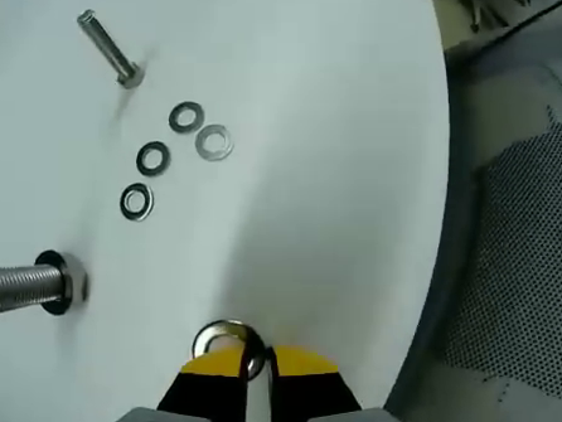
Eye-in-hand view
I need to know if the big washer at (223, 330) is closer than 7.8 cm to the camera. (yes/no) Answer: No
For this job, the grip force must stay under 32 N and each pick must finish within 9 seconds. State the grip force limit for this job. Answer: The grip force must stay under 32 N.
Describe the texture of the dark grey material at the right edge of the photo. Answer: It has a mesh-like pattern of many small, closely spaced dots or holes.
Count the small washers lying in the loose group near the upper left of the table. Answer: Four washers
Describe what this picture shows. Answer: A gripper with yellow and black fingers reaches over a white table with a curved edge, where metal washers and bolts are laid out.
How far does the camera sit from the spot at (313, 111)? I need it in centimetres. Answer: Approximately 13.7 cm
